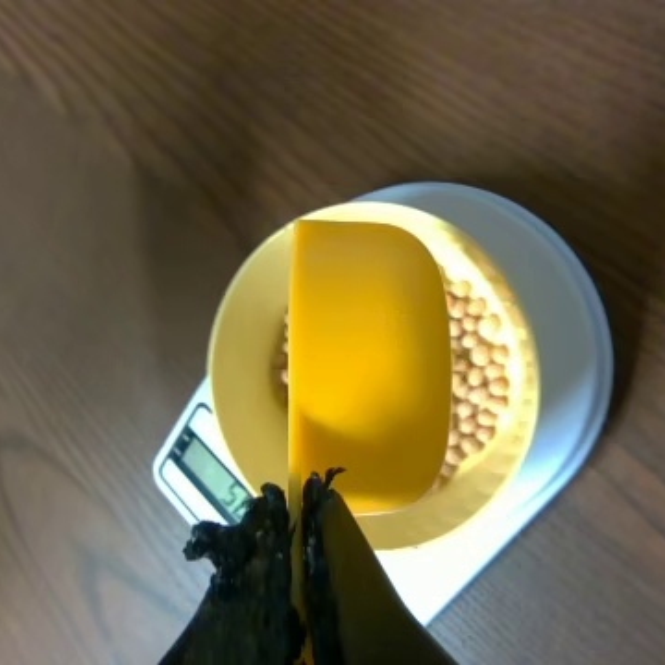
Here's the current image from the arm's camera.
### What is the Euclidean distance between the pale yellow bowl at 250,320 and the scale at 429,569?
13.0 cm

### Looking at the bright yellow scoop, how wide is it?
3.2 cm

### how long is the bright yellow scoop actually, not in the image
5.8 cm

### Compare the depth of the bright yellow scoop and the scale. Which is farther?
the scale

